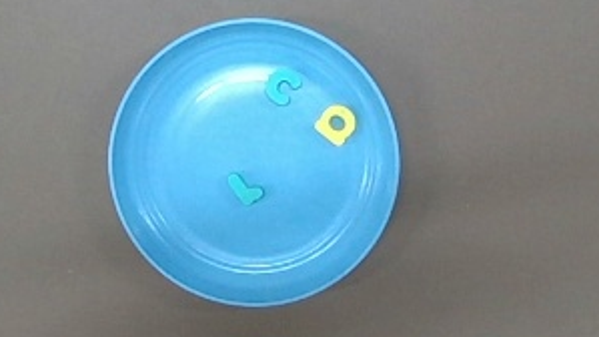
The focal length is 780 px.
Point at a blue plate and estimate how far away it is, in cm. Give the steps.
Position in the image: (253, 143)
Opposite edges: (153, 61), (356, 264)
Span in pixels = √((356 - 153)² + (264 - 61)²) = 287 px
Actual span ≈ 19.6 cm
Distance = focal length × actual span / span in pixels = 780 × 19.6 / 287 = 53.3 cm
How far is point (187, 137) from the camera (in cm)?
54.4
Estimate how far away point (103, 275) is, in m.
0.562
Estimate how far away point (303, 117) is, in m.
0.542
